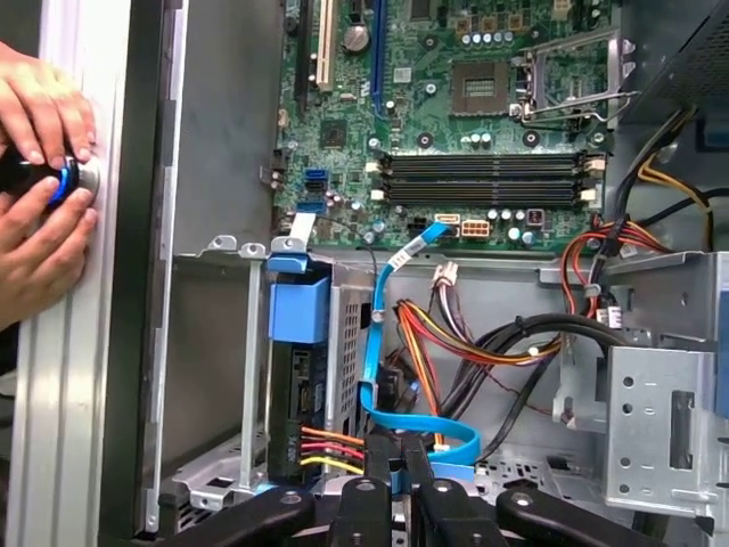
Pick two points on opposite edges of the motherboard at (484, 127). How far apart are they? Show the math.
Real size ≈ 23.8 cm
Endpoints: (278, 127), (606, 127)
Apparent size = 606 − 278 = 328 px
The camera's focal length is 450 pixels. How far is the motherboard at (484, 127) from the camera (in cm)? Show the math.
Distance from the camera = focal length × real size / apparent size = 450 × 23.8 / 328 = 32.7 cm
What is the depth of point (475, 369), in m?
0.278
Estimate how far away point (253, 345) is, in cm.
21.1
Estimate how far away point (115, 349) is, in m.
0.207
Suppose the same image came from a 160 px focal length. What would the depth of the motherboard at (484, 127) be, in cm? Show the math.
Distance from the camera = focal length × real size / apparent size = 160 × 23.8 / 328 = 11.6 cm
